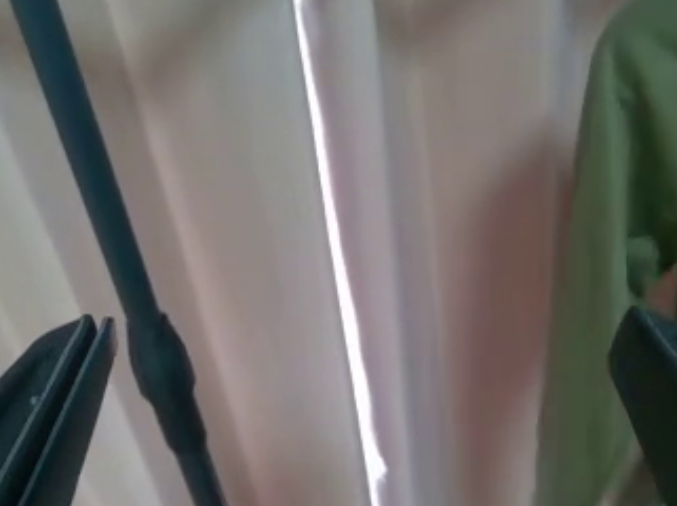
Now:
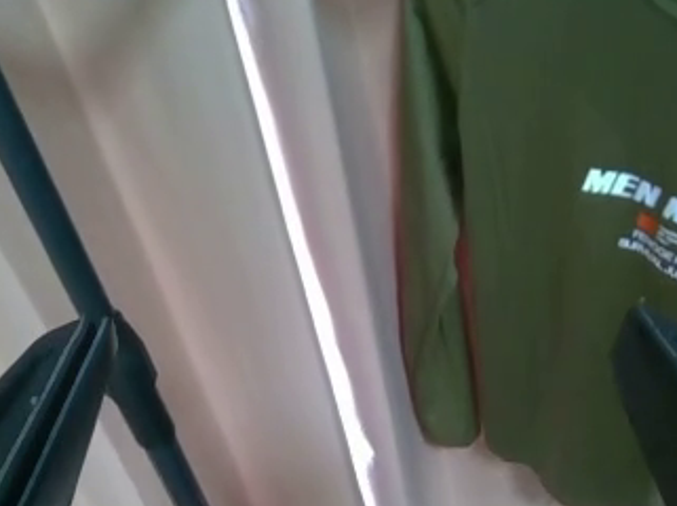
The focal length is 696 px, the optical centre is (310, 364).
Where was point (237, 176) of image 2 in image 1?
[283, 184]
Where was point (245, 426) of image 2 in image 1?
[263, 432]
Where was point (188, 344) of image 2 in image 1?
[215, 346]
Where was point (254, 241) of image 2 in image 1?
[292, 250]
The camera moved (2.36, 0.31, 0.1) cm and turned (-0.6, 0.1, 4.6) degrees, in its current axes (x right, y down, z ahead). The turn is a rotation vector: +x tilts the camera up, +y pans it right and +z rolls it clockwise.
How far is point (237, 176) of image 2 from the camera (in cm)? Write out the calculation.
Same point in image 1: (283, 184)
Lens distortion: small
Without the rotation = (283, 184) rotated by (0.6, -0.1, -4.6) degrees = (267, 179)
Parallax in x = 267 - 237 = 30 px
Pixels from centre = 267 - 310 = -43 px
Depth = (focal length · move right - pixels from centre · move ahead) / parallax = (696 · 2.36 - (-43) · 0.1) / 30 = (1642.56 - (-4.3)) / 30 = 1646.86 / 30 = 54.9 cm
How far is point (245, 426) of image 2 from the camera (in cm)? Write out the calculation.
Same point in image 1: (263, 432)
Lens distortion: small
Without the rotation = (263, 432) rotated by (0.6, -0.1, -4.6) degrees = (267, 428)
Parallax in x = 267 - 245 = 22 px
Pixels from centre = 267 - 310 = -43 px
Depth = (focal length · move right - pixels from centre · move ahead) / parallax = (696 · 2.36 - (-43) · 0.1) / 22 = (1642.56 - (-4.3)) / 22 = 1646.86 / 22 = 74.9 cm
